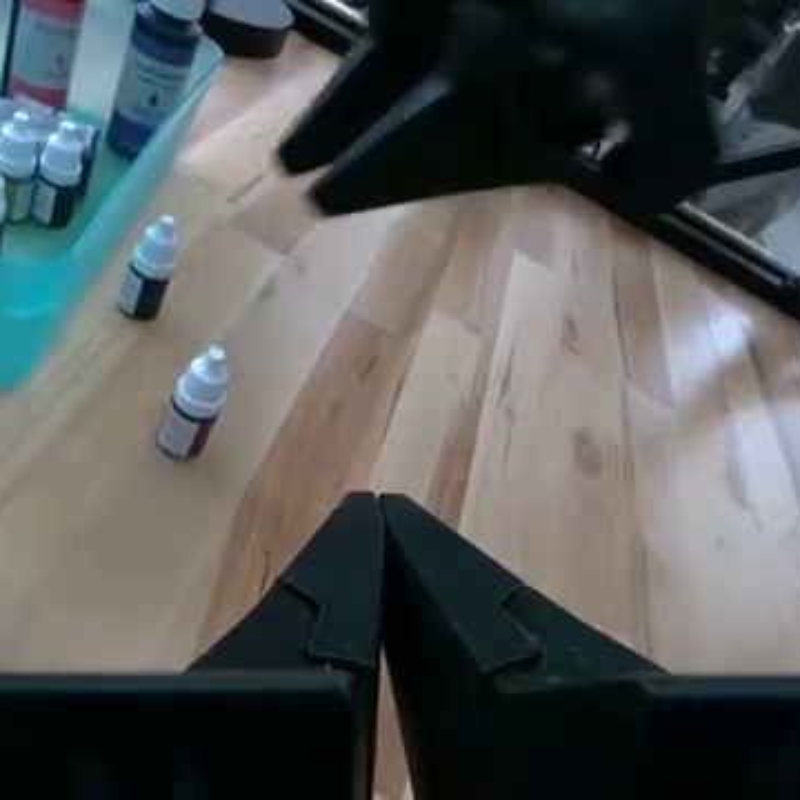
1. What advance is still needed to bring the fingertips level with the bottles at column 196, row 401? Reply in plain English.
15.2 centimetres along the approach axis.
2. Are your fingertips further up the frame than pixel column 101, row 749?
Yes.
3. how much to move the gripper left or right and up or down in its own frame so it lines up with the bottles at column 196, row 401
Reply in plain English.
It's 5.6 centimetres left and 3.2 centimetres down in the gripper's frame.
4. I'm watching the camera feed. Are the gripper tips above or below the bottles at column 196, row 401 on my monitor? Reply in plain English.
In the photo, the gripper tips are below the bottles at column 196, row 401.
